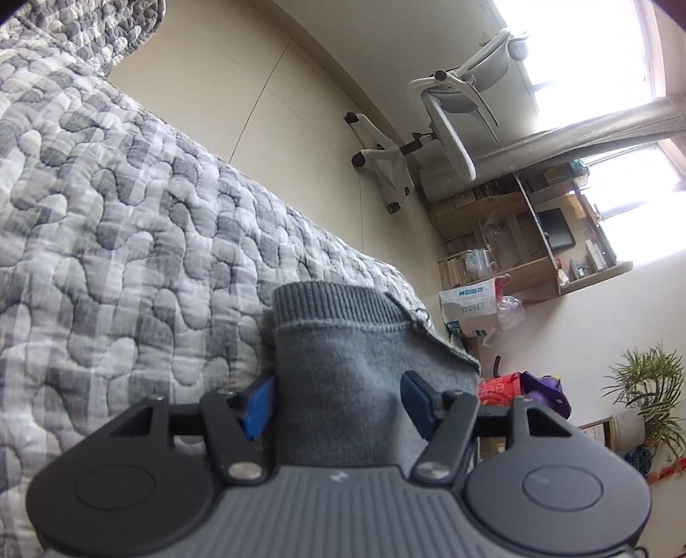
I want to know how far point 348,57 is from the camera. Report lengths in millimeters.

1406 mm

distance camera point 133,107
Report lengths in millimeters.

139 mm

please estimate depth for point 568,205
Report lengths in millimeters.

1798 mm

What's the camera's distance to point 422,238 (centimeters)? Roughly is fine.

179 cm

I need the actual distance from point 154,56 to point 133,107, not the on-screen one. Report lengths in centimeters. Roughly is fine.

80 cm

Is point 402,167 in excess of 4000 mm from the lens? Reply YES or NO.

NO

